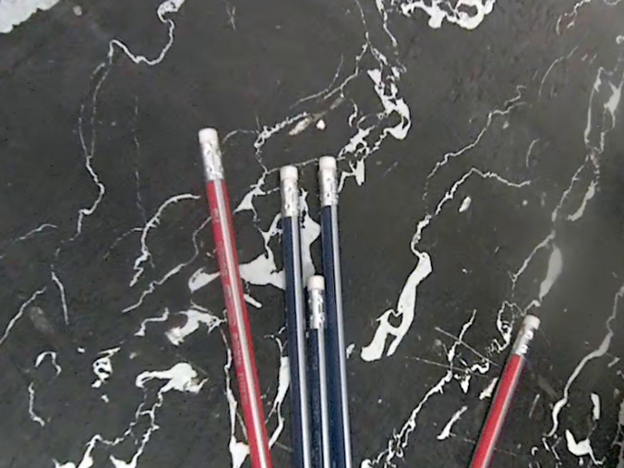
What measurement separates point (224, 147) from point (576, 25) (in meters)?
0.200

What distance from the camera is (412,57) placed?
11.28 inches

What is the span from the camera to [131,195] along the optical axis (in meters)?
0.237

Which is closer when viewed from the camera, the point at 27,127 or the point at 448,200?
the point at 27,127

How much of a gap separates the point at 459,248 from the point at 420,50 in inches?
3.46

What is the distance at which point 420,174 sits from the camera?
0.903 ft

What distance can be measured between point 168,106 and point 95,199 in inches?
1.71

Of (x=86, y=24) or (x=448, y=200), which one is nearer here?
(x=86, y=24)

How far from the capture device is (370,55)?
0.918ft

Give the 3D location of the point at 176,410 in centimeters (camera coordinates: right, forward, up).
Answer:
(-4.8, 22.5, -6.0)

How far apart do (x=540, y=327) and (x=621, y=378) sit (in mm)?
52

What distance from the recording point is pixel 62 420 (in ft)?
0.702

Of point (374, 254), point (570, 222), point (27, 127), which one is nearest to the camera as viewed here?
point (27, 127)

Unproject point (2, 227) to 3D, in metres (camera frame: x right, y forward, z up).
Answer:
(-0.103, 0.222, 0.001)

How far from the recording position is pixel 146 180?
239mm

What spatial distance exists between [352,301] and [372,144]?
0.214 feet

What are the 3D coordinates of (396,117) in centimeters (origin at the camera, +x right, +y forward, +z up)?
(3.9, 27.8, 4.8)

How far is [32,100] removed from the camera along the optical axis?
9.21 inches

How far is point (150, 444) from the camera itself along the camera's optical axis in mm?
220

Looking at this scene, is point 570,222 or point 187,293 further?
point 570,222

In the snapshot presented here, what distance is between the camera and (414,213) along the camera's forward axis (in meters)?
0.271

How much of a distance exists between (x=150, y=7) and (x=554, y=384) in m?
0.228

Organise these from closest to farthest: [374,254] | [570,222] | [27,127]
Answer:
[27,127] → [374,254] → [570,222]
